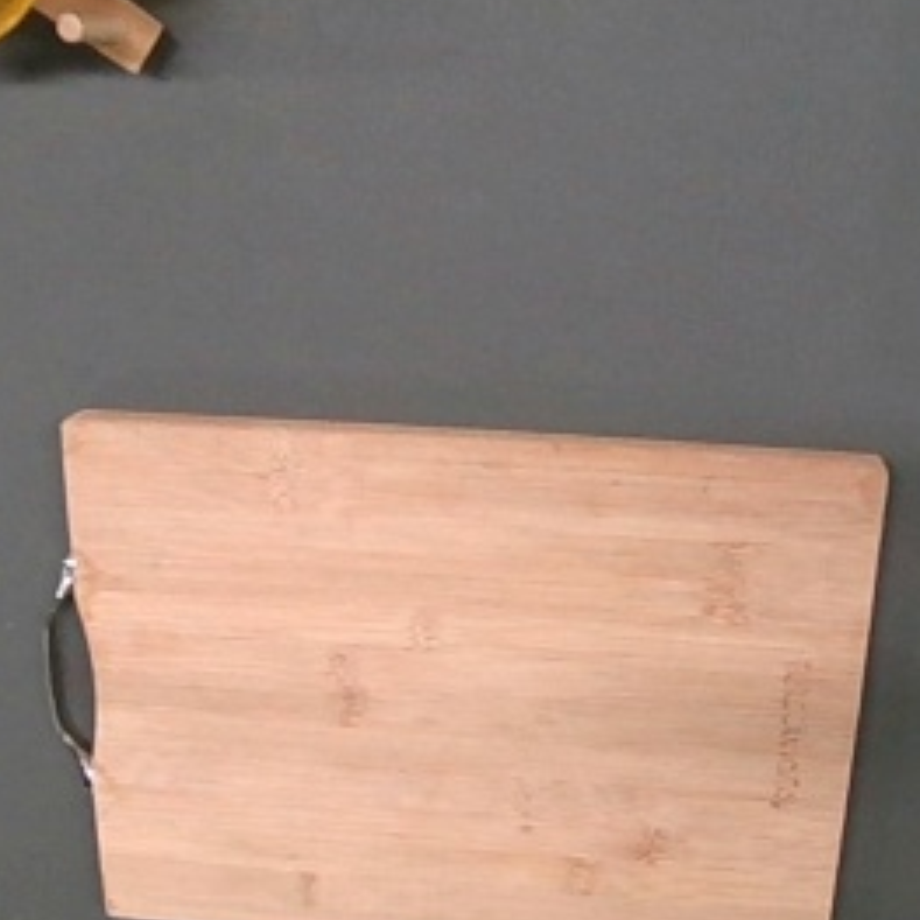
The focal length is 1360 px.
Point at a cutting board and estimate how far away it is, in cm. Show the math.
Pixel: (446, 690)
Edges: (91, 669), (856, 717)
Size in pixels = √((856 - 91)² + (717 - 669)²) = 767 px
Actual size ≈ 32.5 cm
Depth = focal length × actual size / size in pixels = 1360 × 32.5 / 767 = 57.6 cm
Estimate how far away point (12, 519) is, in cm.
57.9
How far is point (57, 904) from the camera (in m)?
0.64
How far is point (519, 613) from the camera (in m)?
0.56
